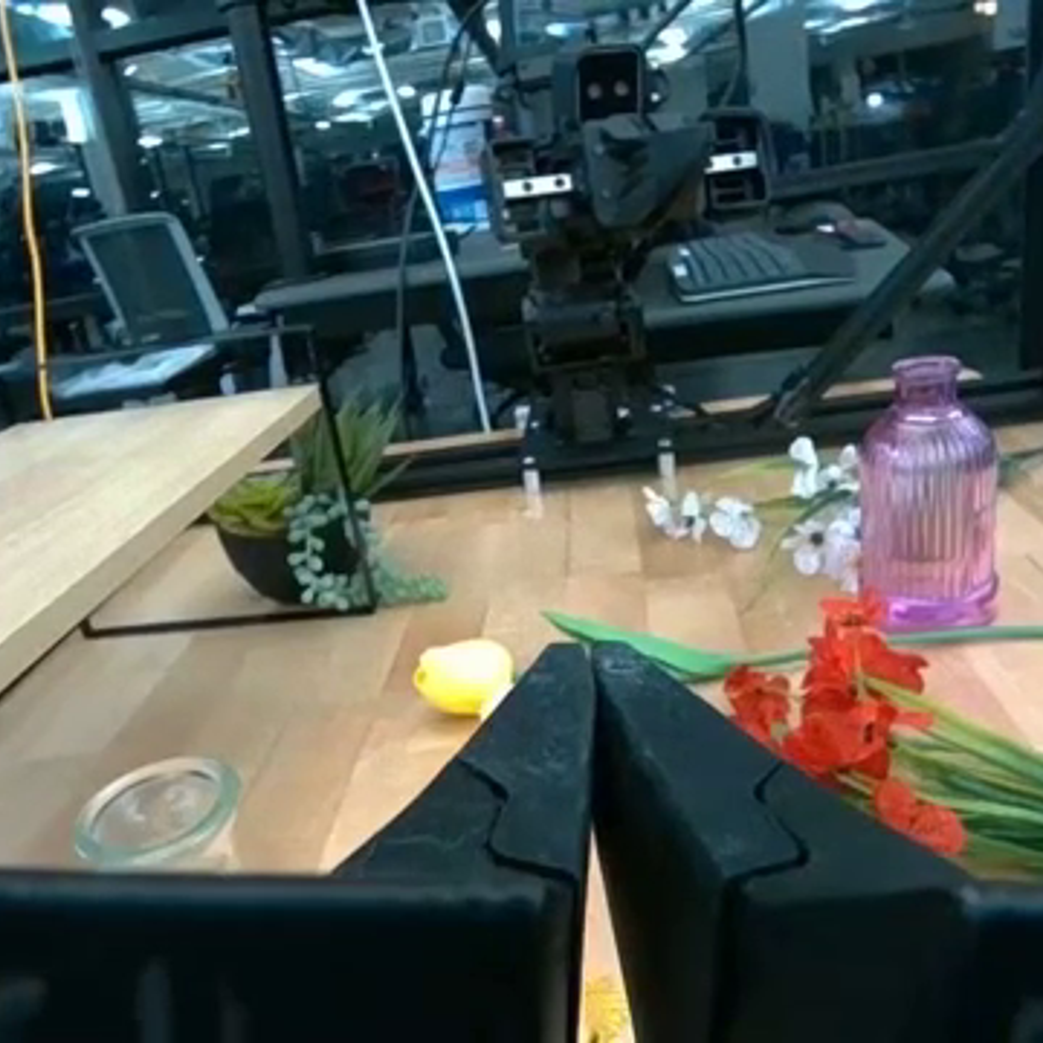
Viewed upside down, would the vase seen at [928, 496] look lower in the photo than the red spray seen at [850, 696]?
yes
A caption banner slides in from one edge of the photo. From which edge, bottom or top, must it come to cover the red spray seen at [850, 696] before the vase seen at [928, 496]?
bottom
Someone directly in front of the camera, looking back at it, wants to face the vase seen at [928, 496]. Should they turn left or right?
left
